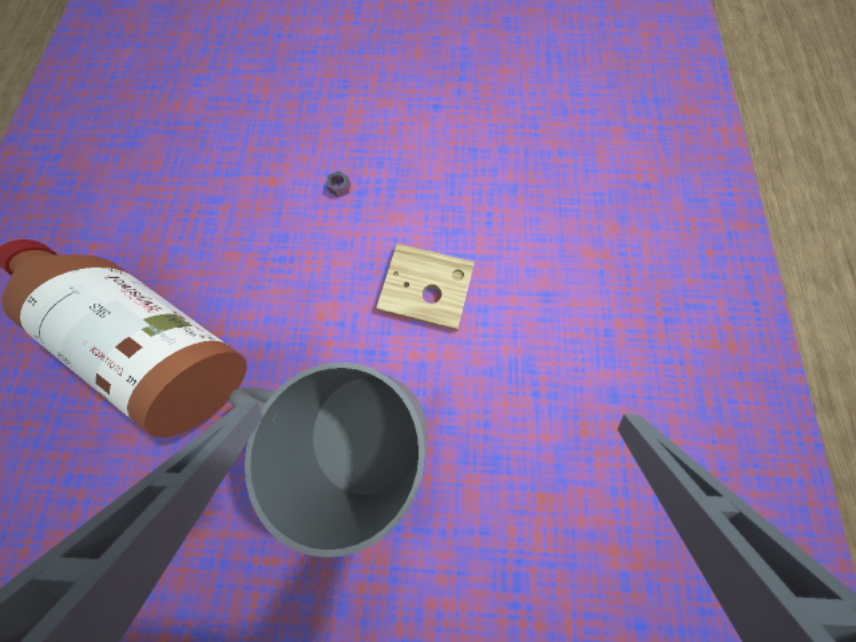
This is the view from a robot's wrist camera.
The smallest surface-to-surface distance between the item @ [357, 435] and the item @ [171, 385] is 2.9 centimetres.
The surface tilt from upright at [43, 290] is 83°.
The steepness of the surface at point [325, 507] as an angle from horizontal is 90°.
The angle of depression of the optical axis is 76°.
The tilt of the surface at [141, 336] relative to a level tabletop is 29°.
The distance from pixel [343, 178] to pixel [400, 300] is 13.4 centimetres.
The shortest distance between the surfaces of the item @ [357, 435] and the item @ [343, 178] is 17.0 centimetres.
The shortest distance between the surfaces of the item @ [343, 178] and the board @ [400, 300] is 7.6 centimetres.
